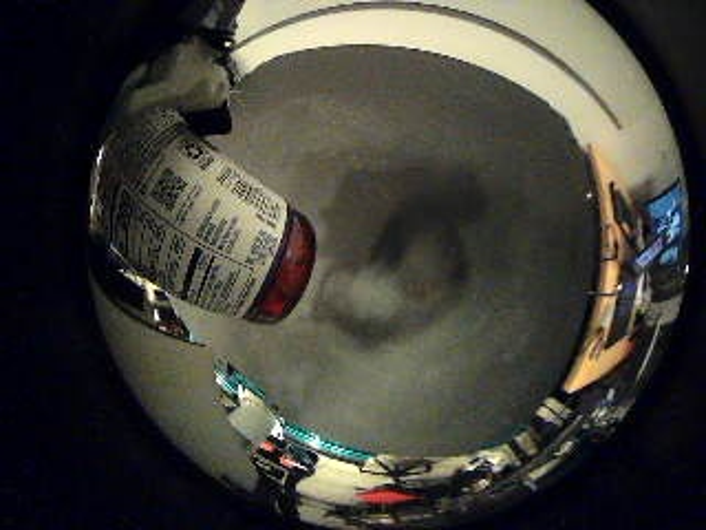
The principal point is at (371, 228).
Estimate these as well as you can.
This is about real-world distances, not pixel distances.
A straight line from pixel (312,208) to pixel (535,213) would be 345 millimeters long.
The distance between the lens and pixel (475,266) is 196 millimeters.
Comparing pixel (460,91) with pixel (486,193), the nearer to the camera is pixel (486,193).
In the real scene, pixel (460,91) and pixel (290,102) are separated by 385 millimeters, point to point.
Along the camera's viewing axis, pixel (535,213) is 211 millimeters out.
